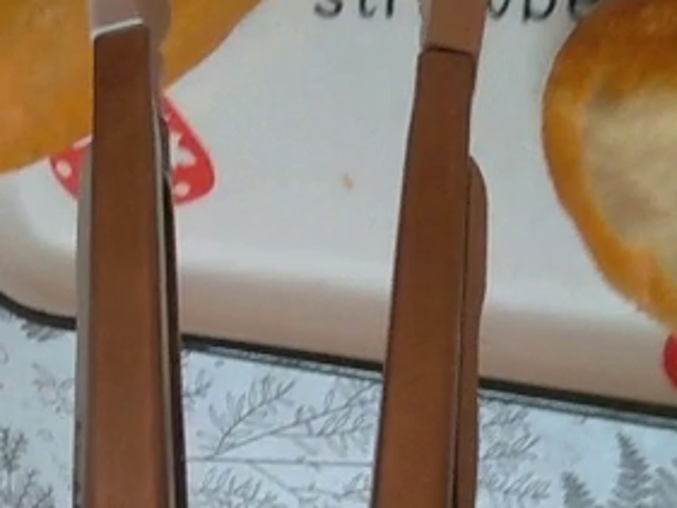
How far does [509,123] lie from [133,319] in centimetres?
19.1

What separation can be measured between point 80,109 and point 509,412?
0.148m

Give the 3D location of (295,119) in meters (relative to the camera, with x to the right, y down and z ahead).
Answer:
(-0.013, -0.038, 0.277)

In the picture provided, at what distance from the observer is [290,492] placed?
11.74 inches

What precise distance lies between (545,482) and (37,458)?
0.583ft

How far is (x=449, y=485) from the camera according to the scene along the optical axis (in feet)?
0.262

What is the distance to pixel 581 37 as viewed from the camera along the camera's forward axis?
231mm

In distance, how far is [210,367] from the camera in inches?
11.83

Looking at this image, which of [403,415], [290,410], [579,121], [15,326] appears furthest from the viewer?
[15,326]

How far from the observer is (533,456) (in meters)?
0.273

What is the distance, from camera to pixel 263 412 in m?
0.297

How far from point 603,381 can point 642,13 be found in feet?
0.311

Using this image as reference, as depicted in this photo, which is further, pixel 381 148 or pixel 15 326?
pixel 15 326

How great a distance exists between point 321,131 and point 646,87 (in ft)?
0.317

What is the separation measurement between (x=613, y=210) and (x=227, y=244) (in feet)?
0.390

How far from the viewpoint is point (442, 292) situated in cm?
8.6

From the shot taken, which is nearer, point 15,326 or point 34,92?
point 34,92

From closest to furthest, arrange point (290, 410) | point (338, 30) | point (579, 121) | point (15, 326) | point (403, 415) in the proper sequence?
point (403, 415)
point (579, 121)
point (338, 30)
point (290, 410)
point (15, 326)

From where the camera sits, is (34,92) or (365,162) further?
(365,162)

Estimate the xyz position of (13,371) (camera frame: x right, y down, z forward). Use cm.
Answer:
(-11.6, 4.2, 32.5)

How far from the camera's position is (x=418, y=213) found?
0.090 m

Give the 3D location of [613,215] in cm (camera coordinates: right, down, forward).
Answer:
(6.0, -0.8, 21.7)

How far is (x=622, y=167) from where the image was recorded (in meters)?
0.213
